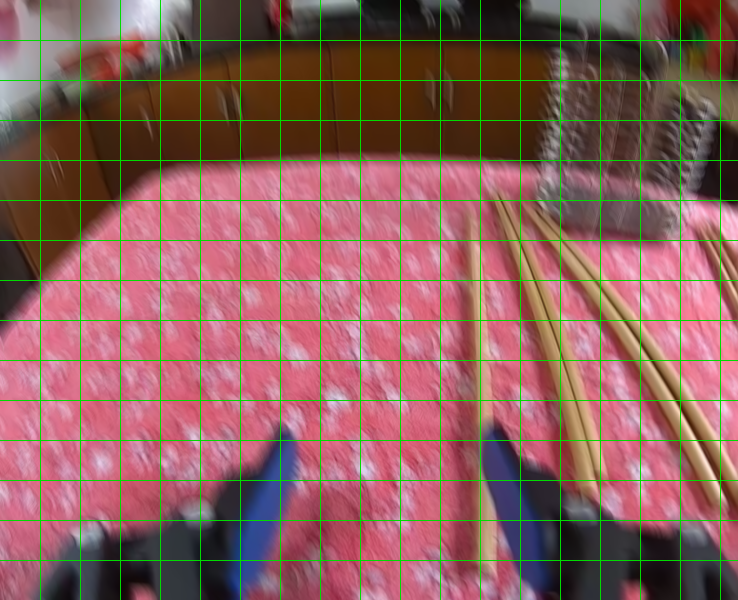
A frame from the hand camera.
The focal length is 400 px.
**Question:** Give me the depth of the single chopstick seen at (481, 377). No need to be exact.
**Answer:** Maybe 17 cm.

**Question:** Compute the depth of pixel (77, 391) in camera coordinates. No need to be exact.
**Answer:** Approximately 18 cm.

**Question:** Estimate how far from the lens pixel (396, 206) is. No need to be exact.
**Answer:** Roughly 32 cm.

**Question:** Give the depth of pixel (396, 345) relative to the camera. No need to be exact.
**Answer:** It's roughly 20 cm from the lens.

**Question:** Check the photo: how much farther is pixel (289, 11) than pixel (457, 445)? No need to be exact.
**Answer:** Depth difference is 131 cm.

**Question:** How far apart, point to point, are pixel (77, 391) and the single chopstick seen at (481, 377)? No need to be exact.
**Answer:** 22 cm

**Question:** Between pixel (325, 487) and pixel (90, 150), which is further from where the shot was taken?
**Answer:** Pixel (90, 150), by depth.

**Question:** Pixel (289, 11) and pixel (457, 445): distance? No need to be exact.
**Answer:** Straight line: 196 cm.

